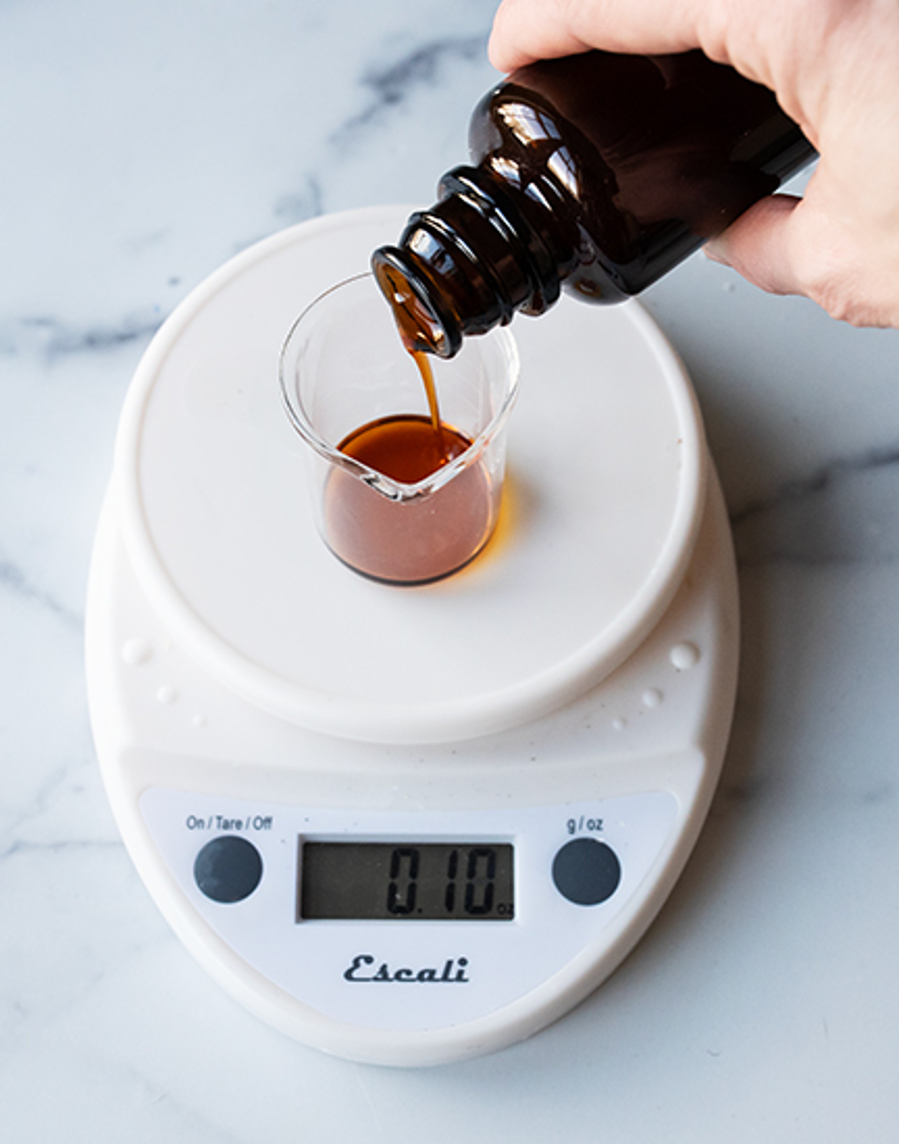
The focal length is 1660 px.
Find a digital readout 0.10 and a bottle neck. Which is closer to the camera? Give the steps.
Digital readout 0.10: pixel (406, 882), depth ≈ 37.5 cm
Bottle neck: pixel (467, 263), depth ≈ 33.0 cm
Depths: 33.0 < 37.5
Closer: bottle neck
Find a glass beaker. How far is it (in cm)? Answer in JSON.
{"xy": [396, 437], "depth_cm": 40.3}
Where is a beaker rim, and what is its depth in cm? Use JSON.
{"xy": [373, 473], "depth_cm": 35.4}
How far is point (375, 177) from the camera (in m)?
0.472
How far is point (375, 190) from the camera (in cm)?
47.1
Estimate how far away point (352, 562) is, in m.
0.381
